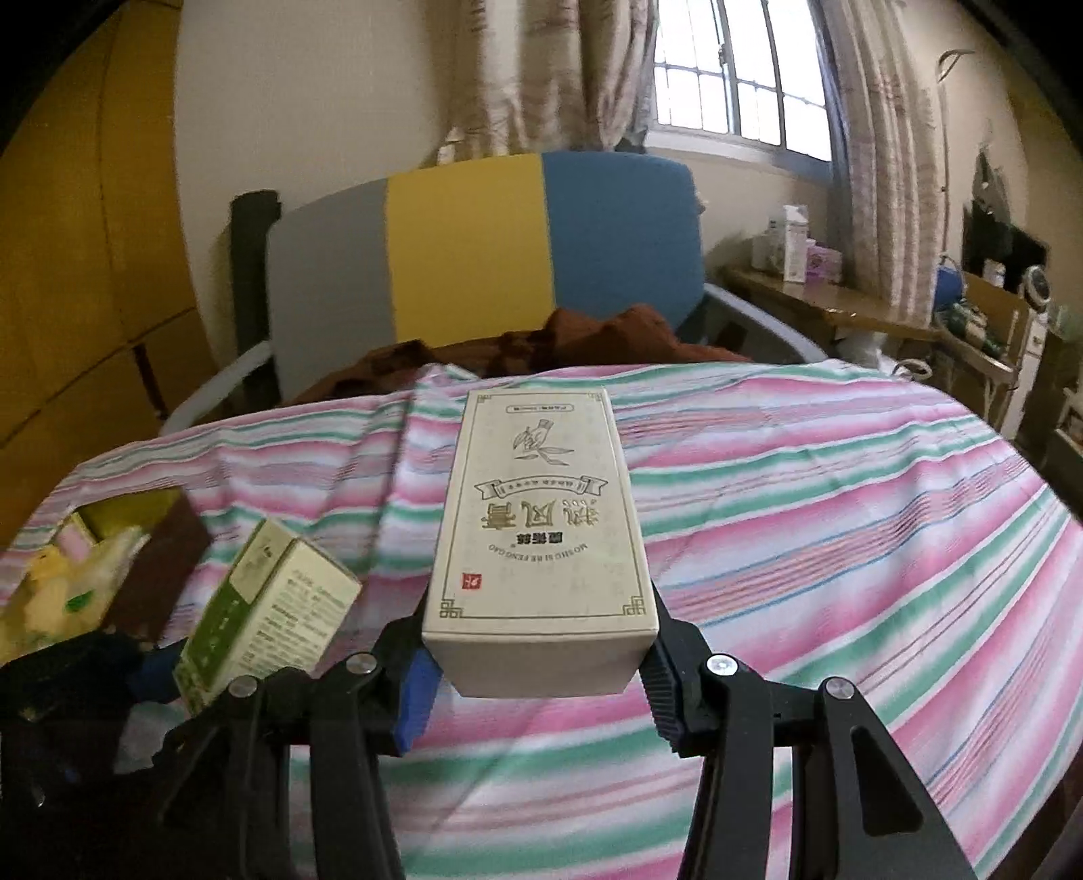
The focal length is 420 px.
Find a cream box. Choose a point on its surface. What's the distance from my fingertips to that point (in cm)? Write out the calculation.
Where the fingertips would meet: pixel (542, 589), depth ≈ 12.9 cm
Cream box: pixel (542, 529), depth ≈ 10.2 cm
Forward = object depth − fingertip depth = 10.2 − 12.9 = -2.7 cm
Right of the fingertips ≈ 0.0 cm
Down from the fingertips ≈ -2.3 cm
Total distance = √(forward² + right² + down²) = √((-2.7)² + 0.0² + (-2.3)²) = 3.5 cm
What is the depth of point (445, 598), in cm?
8.8
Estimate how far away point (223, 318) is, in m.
1.091
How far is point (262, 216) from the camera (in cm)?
82.9
